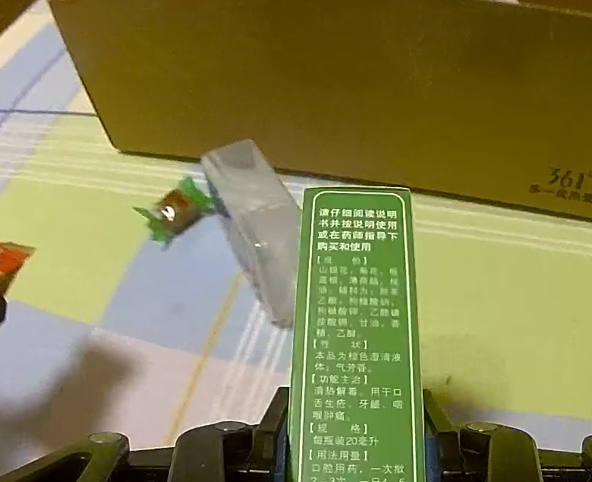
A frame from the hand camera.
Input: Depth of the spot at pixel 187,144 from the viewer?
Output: It's roughly 36.8 cm from the lens.
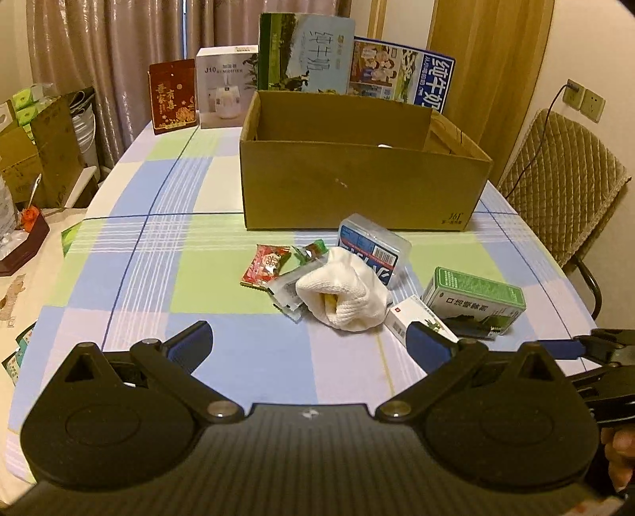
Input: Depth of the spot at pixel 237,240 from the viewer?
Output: It's roughly 38.2 cm from the lens.
